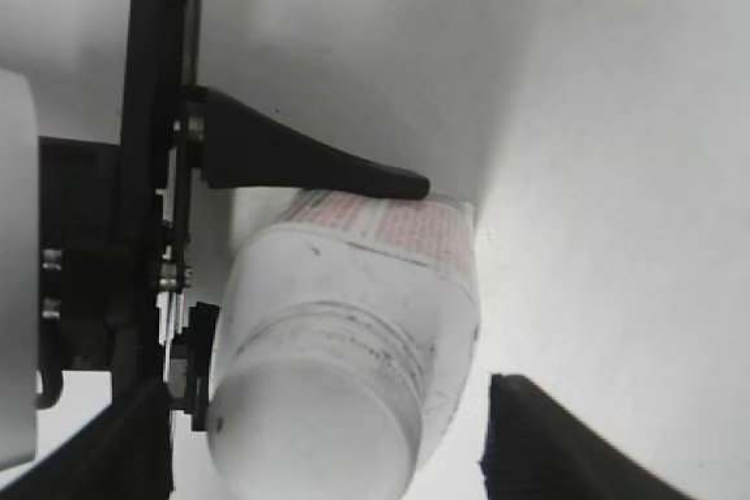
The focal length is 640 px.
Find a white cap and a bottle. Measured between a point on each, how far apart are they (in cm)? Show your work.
White cap: pixel (313, 417), depth ≈ 11.4 cm
Bottle: pixel (351, 319), depth ≈ 12.2 cm
Offset in the image plane ≈ 1.8 cm
Depth offset = 12.2 - 11.4 = 0.8 cm
Straight-line distance = sqrt(offset in the image plane^2 + depth offset^2) = sqrt(1.8^2 + 0.8^2) = 2.0 cm
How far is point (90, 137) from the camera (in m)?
0.238
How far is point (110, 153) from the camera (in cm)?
16.5
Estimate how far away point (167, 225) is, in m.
0.182
